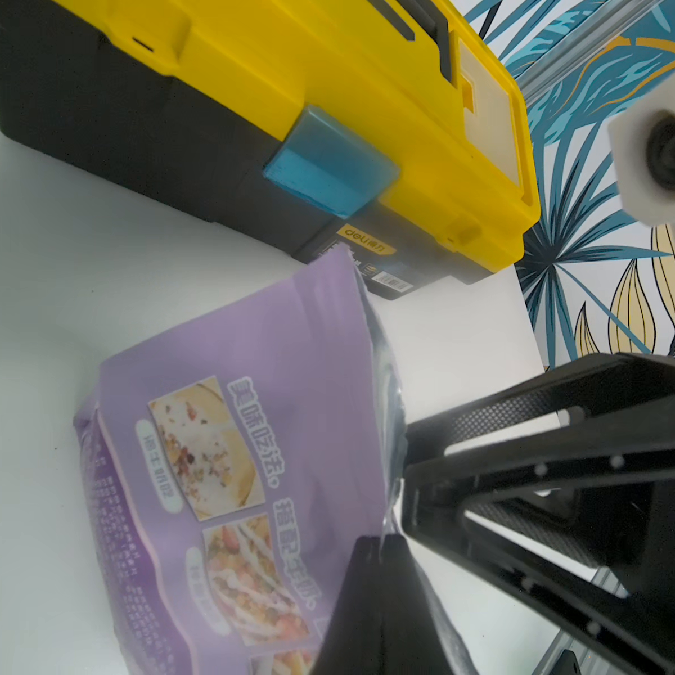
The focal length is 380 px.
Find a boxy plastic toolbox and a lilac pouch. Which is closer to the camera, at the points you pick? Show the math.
Boxy plastic toolbox: at (318, 122), depth ≈ 20.0 cm
Lilac pouch: at (239, 423), depth ≈ 11.5 cm
Compare the depths: 11.5 < 20.0
Closer to the camera: lilac pouch
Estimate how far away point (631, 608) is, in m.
0.090
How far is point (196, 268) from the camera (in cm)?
29.5
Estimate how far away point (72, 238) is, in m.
0.246
